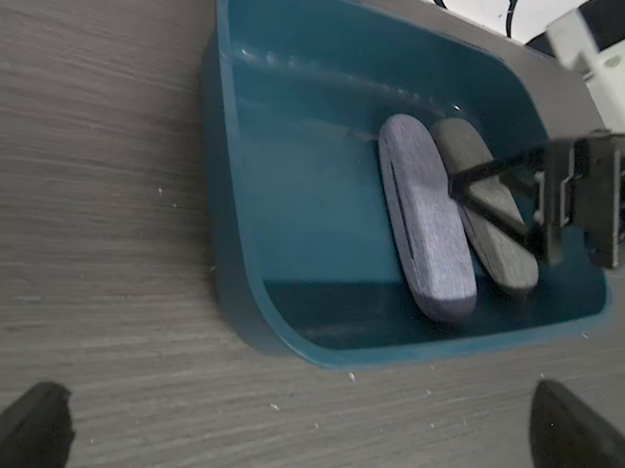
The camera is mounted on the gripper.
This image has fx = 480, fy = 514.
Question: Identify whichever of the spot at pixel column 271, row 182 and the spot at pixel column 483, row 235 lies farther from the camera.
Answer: It's the spot at pixel column 483, row 235.

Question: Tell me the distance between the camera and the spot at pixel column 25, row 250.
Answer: 24.5 cm from the camera.

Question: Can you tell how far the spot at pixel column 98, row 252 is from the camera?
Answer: The depth is 26.6 cm.

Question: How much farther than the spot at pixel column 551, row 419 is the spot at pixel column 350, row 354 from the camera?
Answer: Estimated 15.4 cm.

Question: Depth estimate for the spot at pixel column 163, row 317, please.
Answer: That's 27.8 cm.

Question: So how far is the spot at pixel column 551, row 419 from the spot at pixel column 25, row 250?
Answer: Straight line: 24.4 cm.

